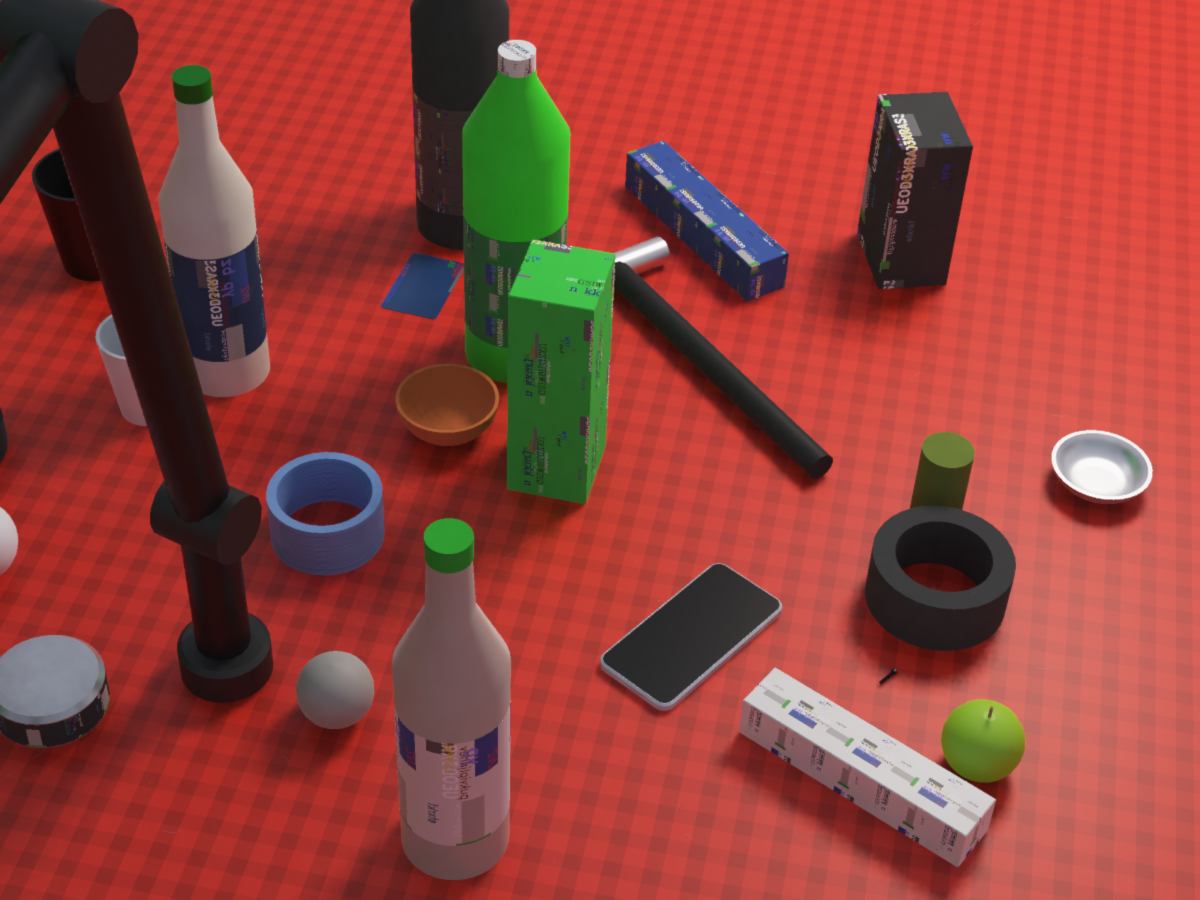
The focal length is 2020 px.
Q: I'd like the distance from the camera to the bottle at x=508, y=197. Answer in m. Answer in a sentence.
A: That's 1.64 m.
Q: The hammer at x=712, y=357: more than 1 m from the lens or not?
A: yes
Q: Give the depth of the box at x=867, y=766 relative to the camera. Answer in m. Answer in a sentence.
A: I'd say 1.43 m.
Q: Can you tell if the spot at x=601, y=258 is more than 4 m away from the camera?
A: no
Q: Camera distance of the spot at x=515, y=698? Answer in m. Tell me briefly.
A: Roughly 1.52 m.
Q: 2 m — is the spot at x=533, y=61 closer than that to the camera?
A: yes
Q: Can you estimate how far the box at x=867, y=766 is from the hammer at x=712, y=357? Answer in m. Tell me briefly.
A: About 0.46 m apart.
